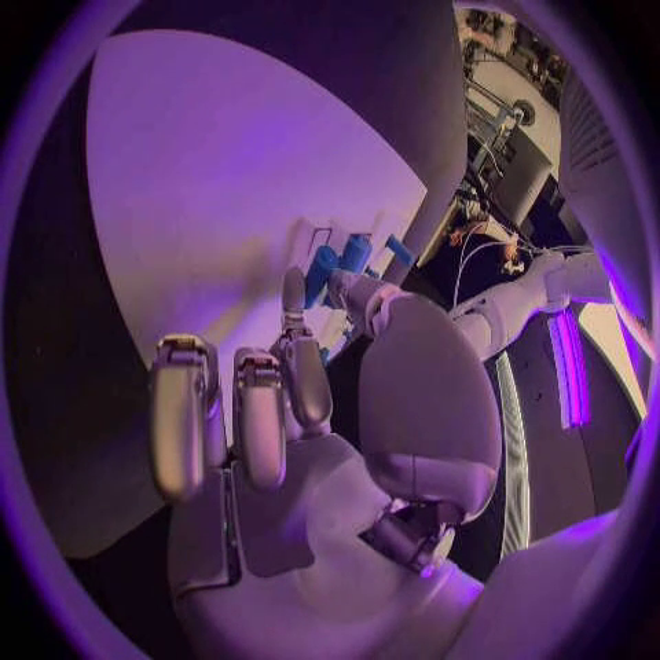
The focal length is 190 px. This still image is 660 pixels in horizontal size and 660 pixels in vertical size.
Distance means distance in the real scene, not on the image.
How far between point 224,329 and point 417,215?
14.13 inches

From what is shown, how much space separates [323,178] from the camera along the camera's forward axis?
106 mm

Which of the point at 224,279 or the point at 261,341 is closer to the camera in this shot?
the point at 224,279

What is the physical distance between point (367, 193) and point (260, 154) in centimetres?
11.3

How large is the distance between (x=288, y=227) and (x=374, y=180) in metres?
0.095

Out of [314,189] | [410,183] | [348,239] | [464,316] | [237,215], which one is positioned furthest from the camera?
[464,316]

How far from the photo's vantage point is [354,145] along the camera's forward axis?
4.06 inches

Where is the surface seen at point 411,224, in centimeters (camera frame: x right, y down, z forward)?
(16.9, -16.4, 31.6)

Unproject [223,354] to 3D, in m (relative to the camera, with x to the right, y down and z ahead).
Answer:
(-0.081, 0.016, 0.135)

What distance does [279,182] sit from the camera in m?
0.087

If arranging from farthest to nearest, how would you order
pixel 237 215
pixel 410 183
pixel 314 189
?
pixel 410 183, pixel 314 189, pixel 237 215

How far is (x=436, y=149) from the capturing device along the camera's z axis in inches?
7.69

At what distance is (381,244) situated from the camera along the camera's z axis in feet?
0.800

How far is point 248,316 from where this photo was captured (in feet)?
0.441

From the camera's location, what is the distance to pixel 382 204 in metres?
0.182

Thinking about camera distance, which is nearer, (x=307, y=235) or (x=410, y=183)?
(x=307, y=235)

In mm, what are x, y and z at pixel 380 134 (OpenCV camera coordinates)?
(43, -124, 111)

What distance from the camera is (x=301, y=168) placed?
9.1cm

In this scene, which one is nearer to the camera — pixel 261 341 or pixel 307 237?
pixel 307 237

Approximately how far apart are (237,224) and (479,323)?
1.339ft

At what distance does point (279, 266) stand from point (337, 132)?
82mm

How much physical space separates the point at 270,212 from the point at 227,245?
0.028m

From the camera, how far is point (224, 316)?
0.377 feet
